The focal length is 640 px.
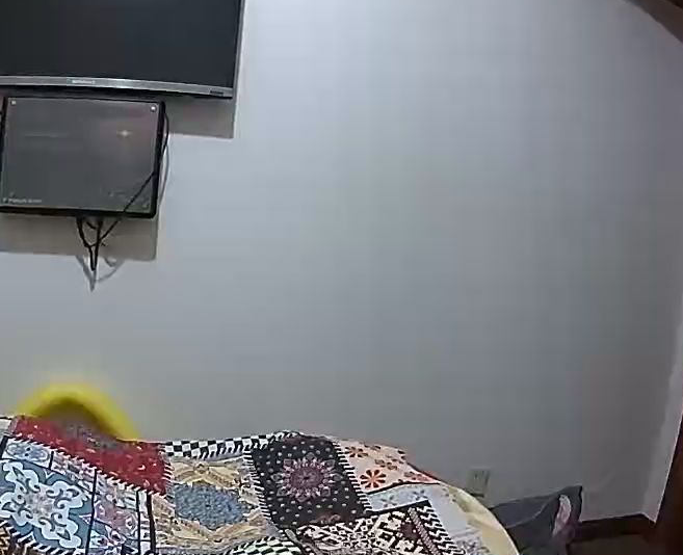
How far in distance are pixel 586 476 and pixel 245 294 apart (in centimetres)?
136.9

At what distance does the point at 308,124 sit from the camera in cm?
164.7

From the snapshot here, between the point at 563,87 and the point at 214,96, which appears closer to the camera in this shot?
the point at 214,96

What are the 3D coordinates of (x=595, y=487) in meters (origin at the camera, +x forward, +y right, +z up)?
(2.093, 0.940, -0.714)

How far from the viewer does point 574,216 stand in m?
1.950

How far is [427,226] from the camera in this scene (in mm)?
1780

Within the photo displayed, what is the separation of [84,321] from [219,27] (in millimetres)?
812

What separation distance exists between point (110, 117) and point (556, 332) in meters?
1.443

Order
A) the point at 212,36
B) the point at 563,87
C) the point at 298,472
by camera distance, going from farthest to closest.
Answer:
the point at 563,87 → the point at 212,36 → the point at 298,472

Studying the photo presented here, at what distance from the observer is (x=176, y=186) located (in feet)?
5.072

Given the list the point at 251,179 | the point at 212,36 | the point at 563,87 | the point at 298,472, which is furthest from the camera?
the point at 563,87

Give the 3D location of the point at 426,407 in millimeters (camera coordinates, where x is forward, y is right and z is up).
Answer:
(1826, 253, -372)

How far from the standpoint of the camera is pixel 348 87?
1.677 m

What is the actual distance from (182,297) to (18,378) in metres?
0.470

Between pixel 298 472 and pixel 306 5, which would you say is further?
pixel 306 5

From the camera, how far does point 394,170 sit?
5.692 feet

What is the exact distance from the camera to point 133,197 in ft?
4.757

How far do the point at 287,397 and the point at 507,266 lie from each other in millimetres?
762

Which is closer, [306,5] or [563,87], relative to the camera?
[306,5]

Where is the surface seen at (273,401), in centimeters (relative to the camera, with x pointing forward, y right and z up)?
(167.1, -17.8, -32.9)

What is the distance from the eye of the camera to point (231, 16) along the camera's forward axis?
1.501 metres

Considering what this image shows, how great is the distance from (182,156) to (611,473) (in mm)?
1800

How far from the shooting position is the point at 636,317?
2078 millimetres
